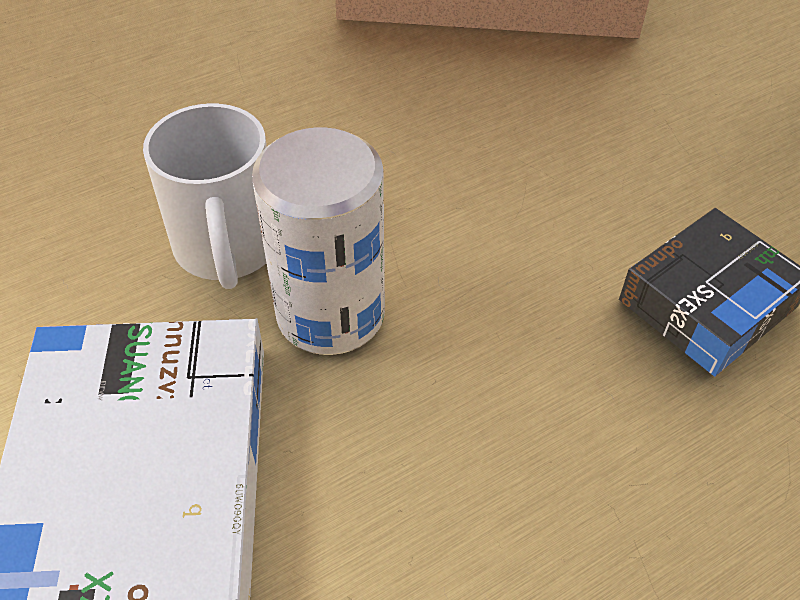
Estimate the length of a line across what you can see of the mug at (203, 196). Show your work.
Physical size ~ 10.6 cm
Endpoints: (203, 277), (205, 104)
Size in the image = sqrt((205 - 203)**2 + (277 - 104)**2) = 173 px
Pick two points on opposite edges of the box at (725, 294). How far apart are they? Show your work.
Physical size ~ 7.8 cm
Endpoints: (663, 245), (769, 330)
Size in the image = sqrt((769 - 663)**2 + (330 - 245)**2) = 136 px
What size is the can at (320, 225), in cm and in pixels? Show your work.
Physical size ~ 13.1 cm
Endpoints: (314, 128), (328, 354)
Size in the image = sqrt((328 - 314)**2 + (354 - 128)**2) = 226 px
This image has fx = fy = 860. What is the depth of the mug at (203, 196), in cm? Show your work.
Distance = focal length * physical size / size in the image = 860 * 10.6 / 173 = 52.7 cm
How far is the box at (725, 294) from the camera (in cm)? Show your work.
Distance = focal length * physical size / size in the image = 860 * 7.8 / 136 = 49.3 cm
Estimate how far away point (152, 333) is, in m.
0.476
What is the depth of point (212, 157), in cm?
55.2
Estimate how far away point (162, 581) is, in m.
0.389
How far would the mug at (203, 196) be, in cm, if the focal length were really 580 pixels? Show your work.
Distance = focal length * physical size / size in the image = 580 * 10.6 / 173 = 35.5 cm
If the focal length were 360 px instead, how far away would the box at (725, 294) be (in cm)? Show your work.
Distance = focal length * physical size / size in the image = 360 * 7.8 / 136 = 20.6 cm
